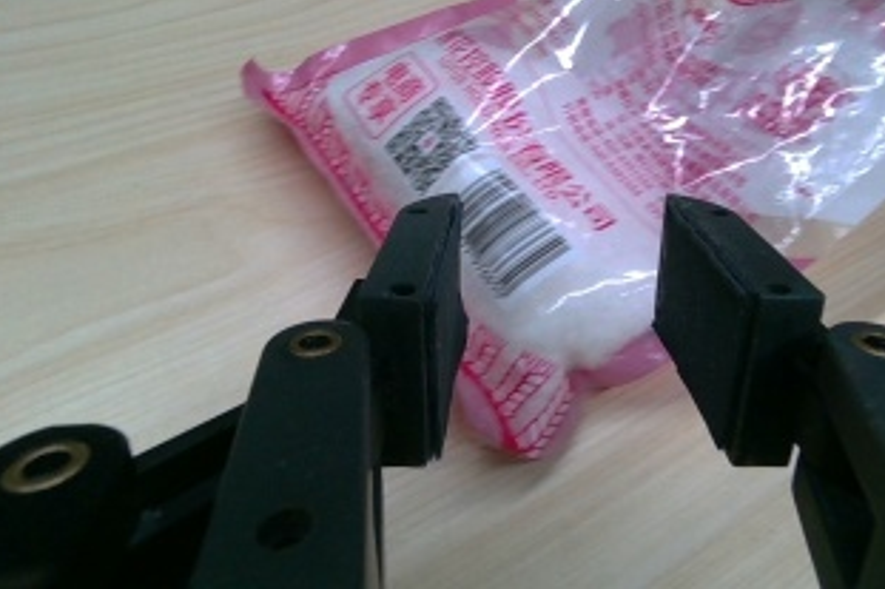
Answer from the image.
For the barcode at 513,243, the width is 2.0 cm.
Of the barcode at 513,243 and the packet, the one nearer the lens is the barcode.
